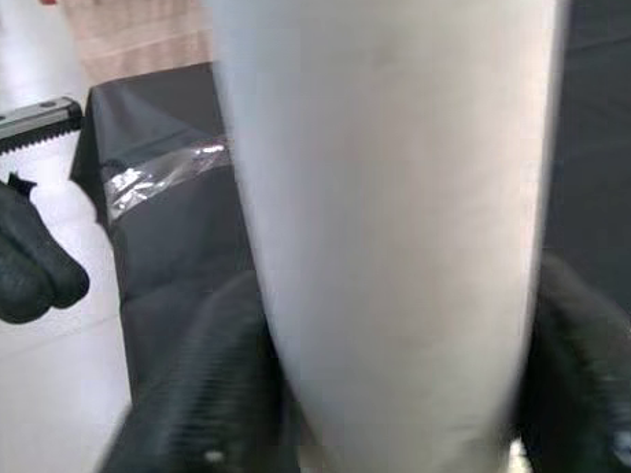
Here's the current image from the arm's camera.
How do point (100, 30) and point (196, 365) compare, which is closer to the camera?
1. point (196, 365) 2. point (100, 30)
1
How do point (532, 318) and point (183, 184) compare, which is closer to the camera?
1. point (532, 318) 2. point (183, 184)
1
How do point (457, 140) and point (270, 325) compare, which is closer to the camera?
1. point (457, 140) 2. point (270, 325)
1
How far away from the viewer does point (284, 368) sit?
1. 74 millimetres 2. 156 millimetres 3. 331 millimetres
1
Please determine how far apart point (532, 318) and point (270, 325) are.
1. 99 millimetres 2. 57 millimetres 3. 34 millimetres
3
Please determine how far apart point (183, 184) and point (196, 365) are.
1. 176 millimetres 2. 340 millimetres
2
